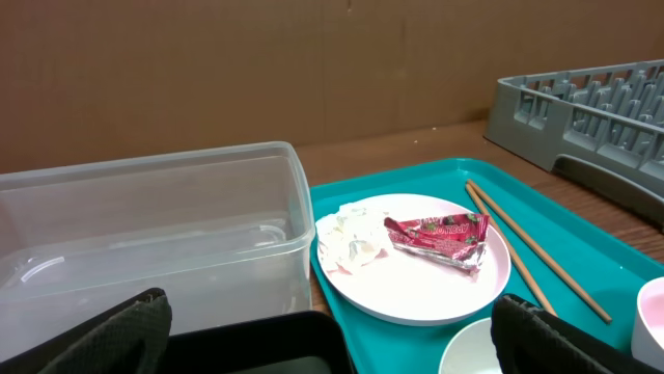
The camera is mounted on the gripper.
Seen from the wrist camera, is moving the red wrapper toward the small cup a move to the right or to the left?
right
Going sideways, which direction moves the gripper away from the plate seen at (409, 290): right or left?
left
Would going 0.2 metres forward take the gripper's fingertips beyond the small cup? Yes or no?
Yes
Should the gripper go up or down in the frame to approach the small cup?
down
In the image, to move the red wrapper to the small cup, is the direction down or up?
down
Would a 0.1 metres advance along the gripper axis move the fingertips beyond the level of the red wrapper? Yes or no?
No
